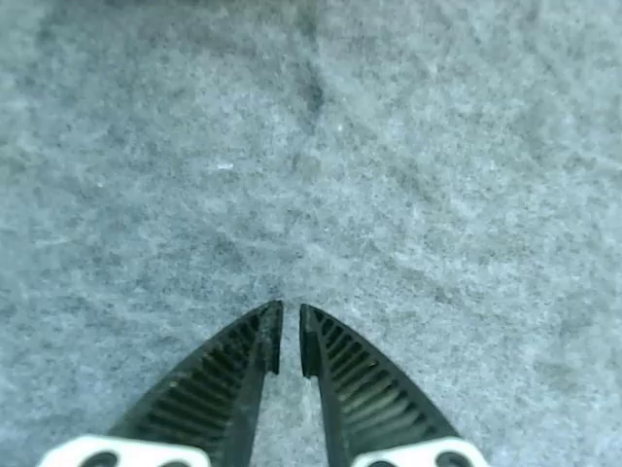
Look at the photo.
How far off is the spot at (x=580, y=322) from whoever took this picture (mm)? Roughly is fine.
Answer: 140
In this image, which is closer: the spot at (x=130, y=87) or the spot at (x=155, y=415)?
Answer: spot at (x=155, y=415)
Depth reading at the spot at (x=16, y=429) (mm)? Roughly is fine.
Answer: 121
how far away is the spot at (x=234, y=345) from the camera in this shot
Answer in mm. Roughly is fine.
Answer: 103
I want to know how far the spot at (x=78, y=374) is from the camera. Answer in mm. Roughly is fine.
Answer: 124
